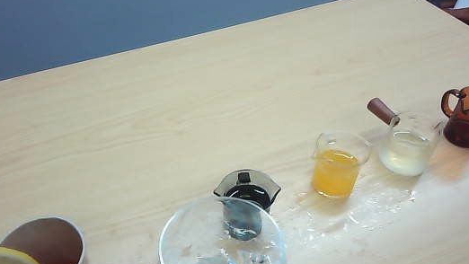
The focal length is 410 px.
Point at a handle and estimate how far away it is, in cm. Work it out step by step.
Location: (377, 107)
Endpoints: (369, 100), (391, 119)
Size in pixels = √((391 - 369)² + (119 - 100)²) = 29 px
Real size ≈ 3.9 cm
Distance = focal length × real size / size in pixels = 410 × 3.9 / 29 = 55.1 cm
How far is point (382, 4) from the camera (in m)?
0.81
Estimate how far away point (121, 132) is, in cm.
56.4
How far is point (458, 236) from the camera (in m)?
0.45
